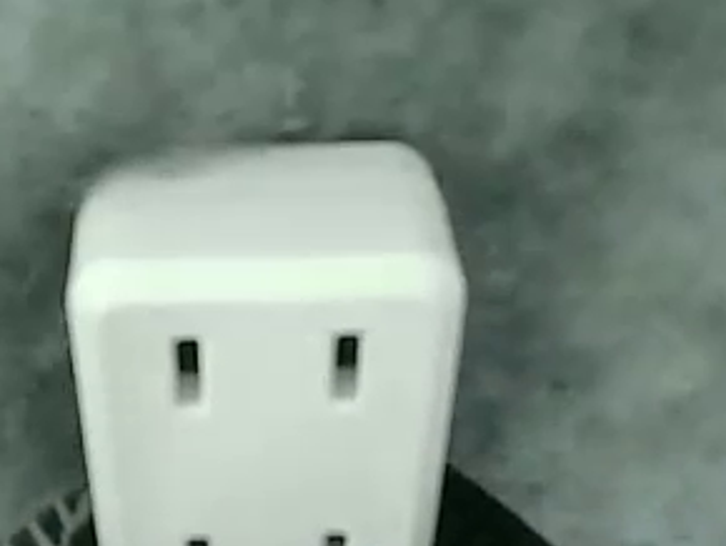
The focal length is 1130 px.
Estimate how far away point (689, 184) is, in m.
0.104
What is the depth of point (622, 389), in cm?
11.4
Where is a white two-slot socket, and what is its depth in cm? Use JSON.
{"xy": [269, 294], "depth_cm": 8.3}
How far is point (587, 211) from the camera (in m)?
0.105
